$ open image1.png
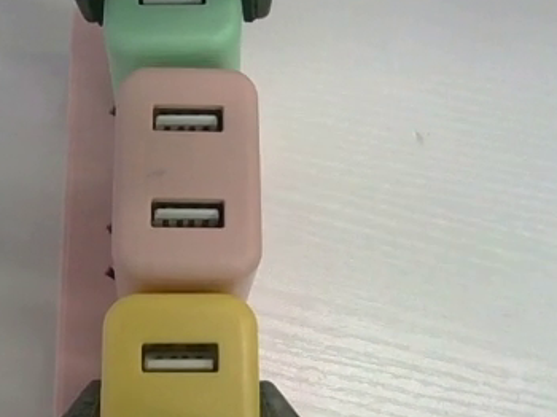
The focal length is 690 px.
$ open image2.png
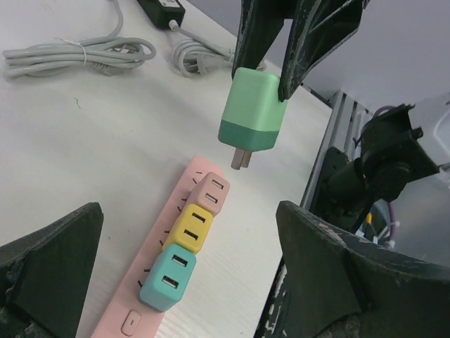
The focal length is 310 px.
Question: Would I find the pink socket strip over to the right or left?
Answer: left

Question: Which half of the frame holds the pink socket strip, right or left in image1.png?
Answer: left

